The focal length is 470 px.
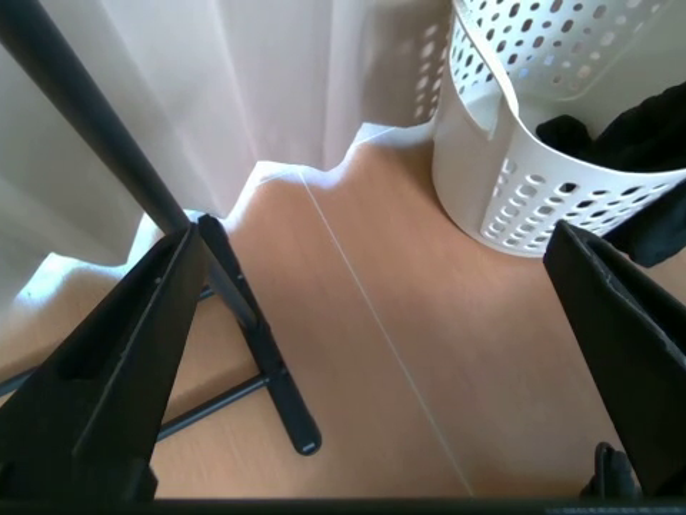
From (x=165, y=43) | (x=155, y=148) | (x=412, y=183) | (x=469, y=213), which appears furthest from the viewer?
(x=412, y=183)

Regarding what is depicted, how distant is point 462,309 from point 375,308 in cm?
14.0

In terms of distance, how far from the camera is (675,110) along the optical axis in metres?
0.55

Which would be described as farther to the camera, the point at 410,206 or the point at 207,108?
the point at 410,206

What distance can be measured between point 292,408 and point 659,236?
0.53 meters

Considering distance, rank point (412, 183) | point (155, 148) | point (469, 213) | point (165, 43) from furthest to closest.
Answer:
point (412, 183)
point (469, 213)
point (155, 148)
point (165, 43)

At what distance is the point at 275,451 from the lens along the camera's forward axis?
674 millimetres

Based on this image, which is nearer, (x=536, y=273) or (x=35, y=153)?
(x=35, y=153)

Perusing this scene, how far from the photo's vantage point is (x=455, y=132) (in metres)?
0.59

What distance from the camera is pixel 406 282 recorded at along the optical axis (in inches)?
30.28

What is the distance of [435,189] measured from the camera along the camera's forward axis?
0.79 meters

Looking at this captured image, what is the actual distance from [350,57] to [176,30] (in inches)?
8.85

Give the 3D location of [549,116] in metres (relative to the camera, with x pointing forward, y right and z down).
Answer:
(0.853, 0.379, -0.259)

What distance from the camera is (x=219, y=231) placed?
77.2cm

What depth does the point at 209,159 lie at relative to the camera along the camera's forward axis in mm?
644

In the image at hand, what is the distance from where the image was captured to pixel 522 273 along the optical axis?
30.46 inches

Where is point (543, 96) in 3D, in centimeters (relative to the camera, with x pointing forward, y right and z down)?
(84.8, 36.7, -29.4)

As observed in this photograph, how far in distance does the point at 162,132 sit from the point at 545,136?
648 millimetres

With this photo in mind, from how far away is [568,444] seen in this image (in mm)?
675

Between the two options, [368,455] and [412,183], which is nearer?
[368,455]

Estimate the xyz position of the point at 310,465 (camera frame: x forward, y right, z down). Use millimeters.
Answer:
(666, -45, 297)

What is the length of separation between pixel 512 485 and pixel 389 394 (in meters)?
0.21

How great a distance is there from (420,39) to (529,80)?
29.4 centimetres
